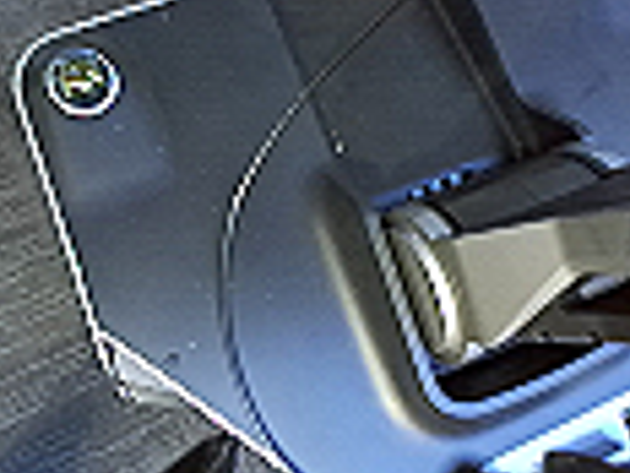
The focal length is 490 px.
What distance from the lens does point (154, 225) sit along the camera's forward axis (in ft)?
1.260

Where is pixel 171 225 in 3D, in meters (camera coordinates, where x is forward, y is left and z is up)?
(0.386, 0.115, 0.009)

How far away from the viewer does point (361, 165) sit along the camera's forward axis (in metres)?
0.452

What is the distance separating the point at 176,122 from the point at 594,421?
43.9cm

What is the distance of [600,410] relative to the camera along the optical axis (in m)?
0.425

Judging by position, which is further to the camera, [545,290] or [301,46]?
[301,46]

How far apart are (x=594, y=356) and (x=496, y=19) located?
12.75 inches

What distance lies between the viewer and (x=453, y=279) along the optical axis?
1.048ft

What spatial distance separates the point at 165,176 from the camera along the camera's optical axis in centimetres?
39.2

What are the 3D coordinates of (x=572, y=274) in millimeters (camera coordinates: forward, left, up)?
(246, -128, -19)

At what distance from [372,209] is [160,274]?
173mm

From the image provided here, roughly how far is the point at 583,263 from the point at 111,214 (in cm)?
32.4

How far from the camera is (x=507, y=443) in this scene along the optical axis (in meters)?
0.409

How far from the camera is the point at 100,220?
1.237 ft

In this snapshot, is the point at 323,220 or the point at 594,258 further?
the point at 323,220

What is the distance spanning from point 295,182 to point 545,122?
24.5 centimetres

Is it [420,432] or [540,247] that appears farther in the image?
[420,432]

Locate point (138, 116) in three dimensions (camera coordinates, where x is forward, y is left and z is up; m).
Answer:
(0.396, 0.144, 0.098)

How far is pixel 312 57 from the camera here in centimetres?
47.6

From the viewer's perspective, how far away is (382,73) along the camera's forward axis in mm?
483
